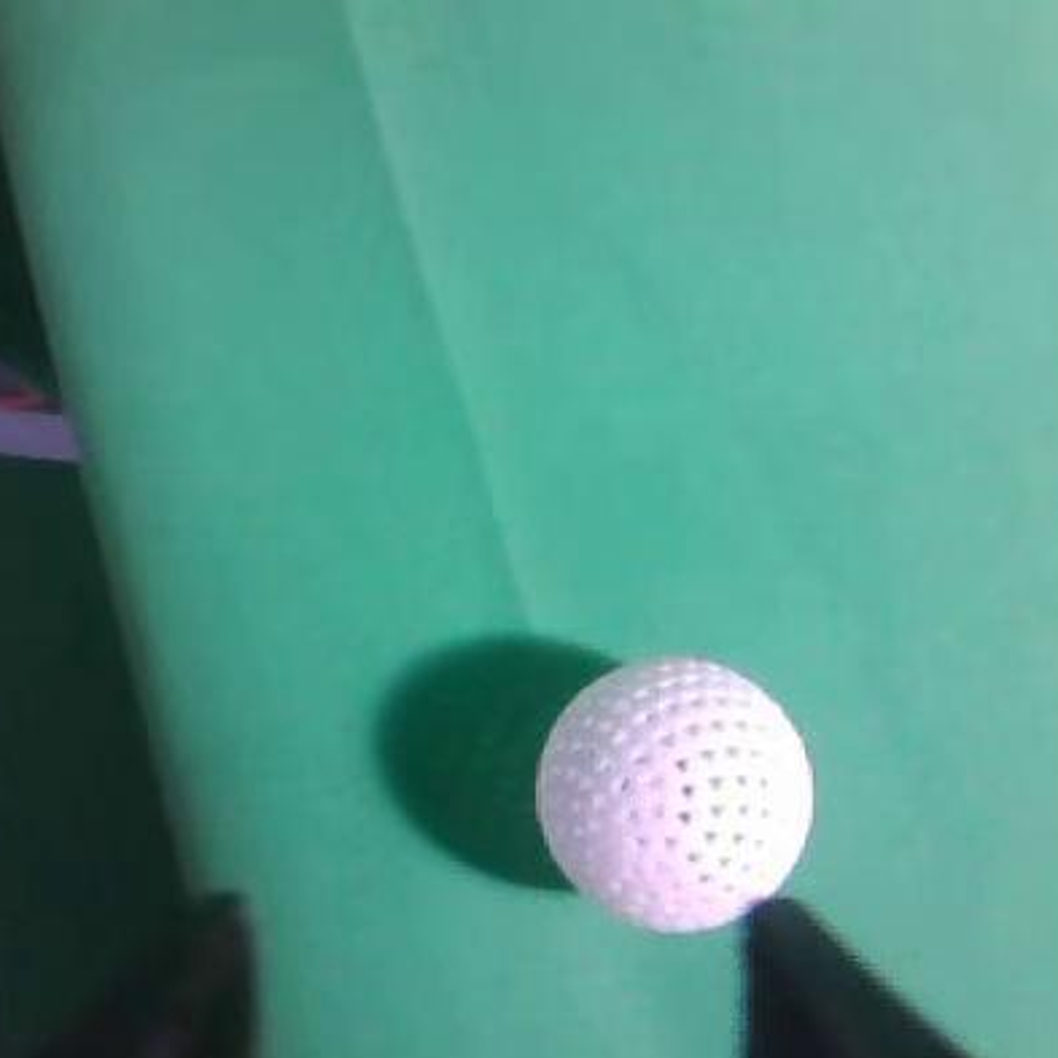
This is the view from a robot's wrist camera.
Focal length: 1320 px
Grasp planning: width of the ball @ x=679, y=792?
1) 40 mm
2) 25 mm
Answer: 1
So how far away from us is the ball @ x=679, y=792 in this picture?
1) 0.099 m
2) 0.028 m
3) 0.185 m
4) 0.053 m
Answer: 3
